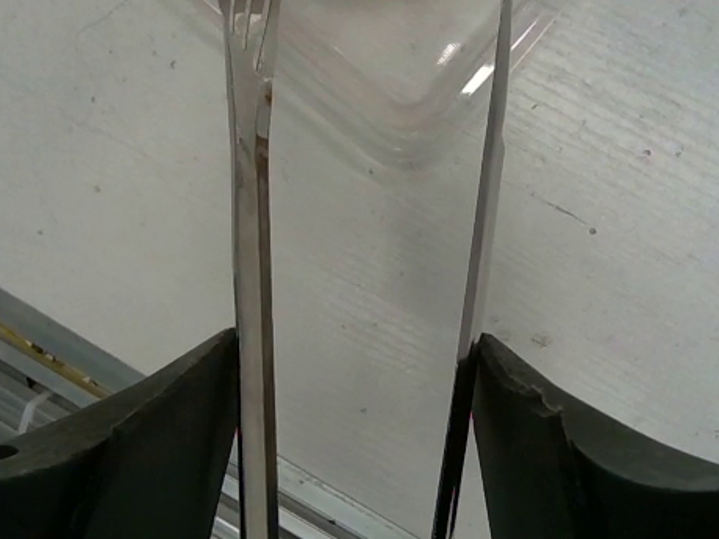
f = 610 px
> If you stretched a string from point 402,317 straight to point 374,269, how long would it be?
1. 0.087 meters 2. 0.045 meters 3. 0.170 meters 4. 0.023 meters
4
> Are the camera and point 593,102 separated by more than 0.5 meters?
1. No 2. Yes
1
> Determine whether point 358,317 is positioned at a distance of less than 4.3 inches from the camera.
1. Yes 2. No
2
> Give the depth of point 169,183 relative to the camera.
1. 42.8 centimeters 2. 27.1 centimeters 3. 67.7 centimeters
2
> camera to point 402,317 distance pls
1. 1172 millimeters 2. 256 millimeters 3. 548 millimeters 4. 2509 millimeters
2
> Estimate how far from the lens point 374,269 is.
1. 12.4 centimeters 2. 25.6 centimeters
2
